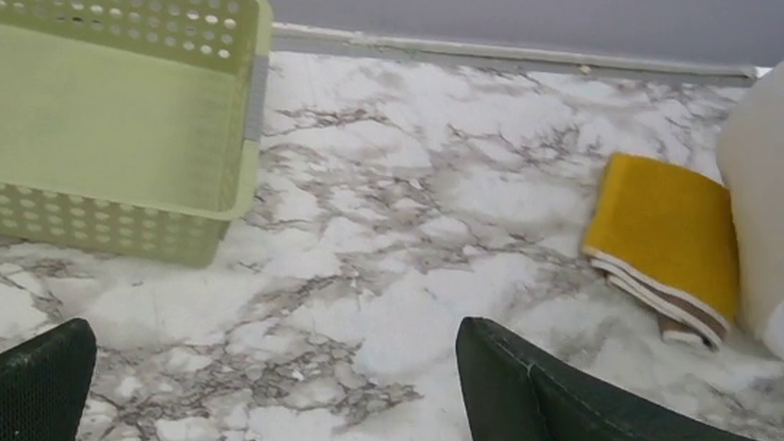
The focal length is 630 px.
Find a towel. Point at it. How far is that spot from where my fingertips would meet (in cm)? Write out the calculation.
Where the fingertips would meet: at (274, 332), depth: about 14.9 cm
Towel: at (658, 242), depth: about 53.5 cm
Ahead = object depth - fingertip depth = 53.5 - 14.9 = 38.6 cm
Right of the fingertips: about 31.1 cm
Down from the fingertips: about -2.9 cm
Straight-line distance = sqrt(ahead^2 + right^2 + down^2) = sqrt(38.6^2 + 31.1^2 + (-2.9)^2) = 49.7 cm
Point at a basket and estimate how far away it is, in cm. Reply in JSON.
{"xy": [25, 94], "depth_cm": 47.8}
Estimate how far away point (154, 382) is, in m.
0.404
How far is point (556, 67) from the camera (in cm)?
66.5
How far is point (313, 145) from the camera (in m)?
0.530
